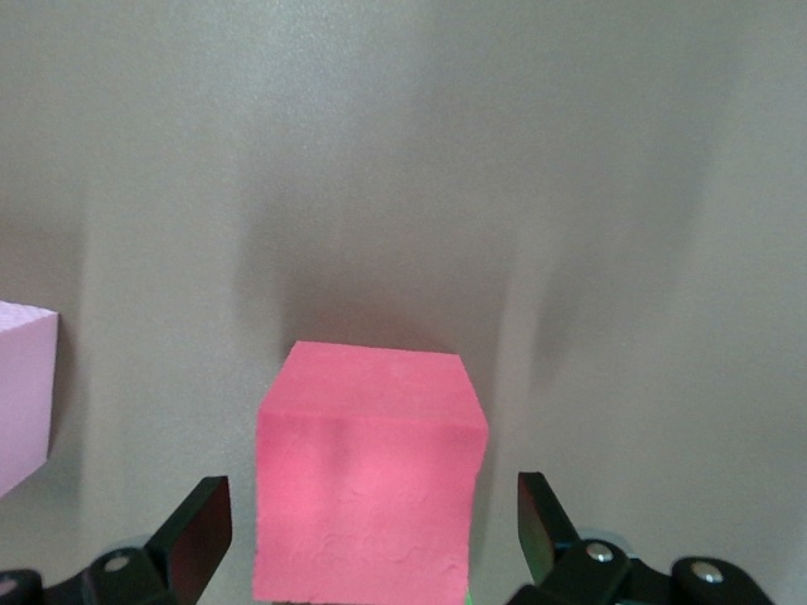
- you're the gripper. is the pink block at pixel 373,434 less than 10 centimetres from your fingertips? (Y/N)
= Y
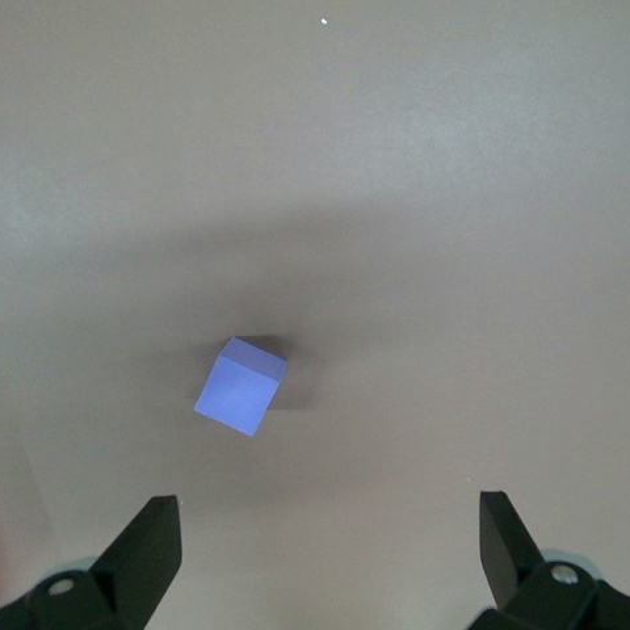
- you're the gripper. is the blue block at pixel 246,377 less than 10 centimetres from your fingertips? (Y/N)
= N
